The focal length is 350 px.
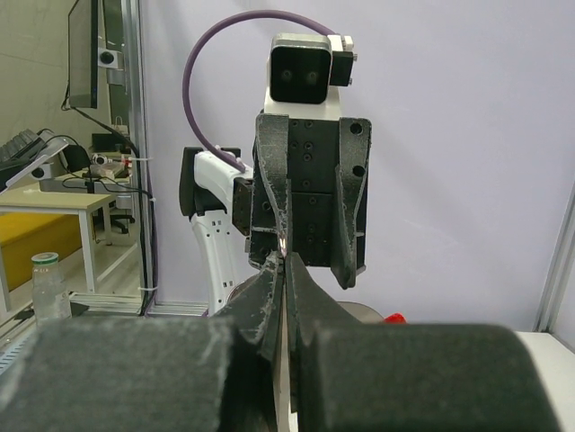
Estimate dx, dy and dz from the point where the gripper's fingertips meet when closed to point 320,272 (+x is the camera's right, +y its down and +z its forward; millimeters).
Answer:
(80, 116, 725)

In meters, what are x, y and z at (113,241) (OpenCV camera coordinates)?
(-1.706, 0.226, 3.387)

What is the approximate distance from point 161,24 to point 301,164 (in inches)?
25.73

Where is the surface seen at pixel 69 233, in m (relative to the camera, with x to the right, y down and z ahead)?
(-1.841, 0.127, 2.910)

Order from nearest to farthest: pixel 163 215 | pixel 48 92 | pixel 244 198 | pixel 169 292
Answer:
pixel 244 198
pixel 163 215
pixel 169 292
pixel 48 92

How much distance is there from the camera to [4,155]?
65.4cm

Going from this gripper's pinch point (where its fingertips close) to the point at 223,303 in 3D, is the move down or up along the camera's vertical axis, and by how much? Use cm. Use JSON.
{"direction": "down", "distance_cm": 11.7}

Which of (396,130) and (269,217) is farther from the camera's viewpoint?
(396,130)

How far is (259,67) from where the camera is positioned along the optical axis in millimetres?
739

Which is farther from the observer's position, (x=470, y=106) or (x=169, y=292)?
(x=169, y=292)

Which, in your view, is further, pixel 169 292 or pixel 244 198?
pixel 169 292

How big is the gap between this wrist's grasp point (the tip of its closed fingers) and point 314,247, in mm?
91

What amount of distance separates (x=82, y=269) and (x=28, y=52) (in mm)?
1906

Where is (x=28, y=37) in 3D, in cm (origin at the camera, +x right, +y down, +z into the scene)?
(-219.4, -152.2, 291.9)

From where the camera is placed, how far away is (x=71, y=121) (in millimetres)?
3563

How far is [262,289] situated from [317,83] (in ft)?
0.63

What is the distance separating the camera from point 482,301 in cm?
89.6

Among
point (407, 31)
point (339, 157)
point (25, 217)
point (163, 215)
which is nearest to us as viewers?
point (339, 157)

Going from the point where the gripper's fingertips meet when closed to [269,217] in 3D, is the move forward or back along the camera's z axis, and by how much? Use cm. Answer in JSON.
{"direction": "forward", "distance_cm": 8.3}

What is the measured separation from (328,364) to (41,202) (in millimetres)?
2339

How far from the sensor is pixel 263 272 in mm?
116

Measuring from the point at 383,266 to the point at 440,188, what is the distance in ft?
0.76

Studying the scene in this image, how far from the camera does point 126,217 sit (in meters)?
3.60

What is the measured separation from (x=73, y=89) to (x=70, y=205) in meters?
1.39

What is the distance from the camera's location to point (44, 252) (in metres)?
2.61

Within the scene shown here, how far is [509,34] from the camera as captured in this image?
0.72m

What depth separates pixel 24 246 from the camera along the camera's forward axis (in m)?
2.41
